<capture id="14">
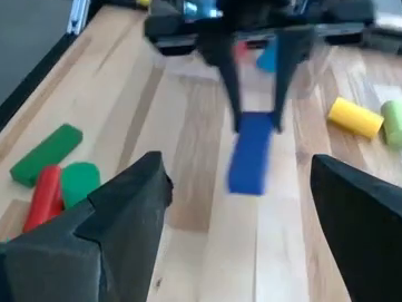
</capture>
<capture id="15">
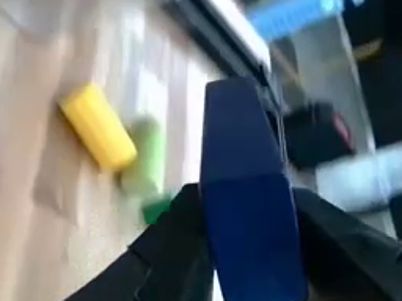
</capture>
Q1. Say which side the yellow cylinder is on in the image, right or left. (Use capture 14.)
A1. right

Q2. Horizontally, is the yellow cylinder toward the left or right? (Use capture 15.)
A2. left

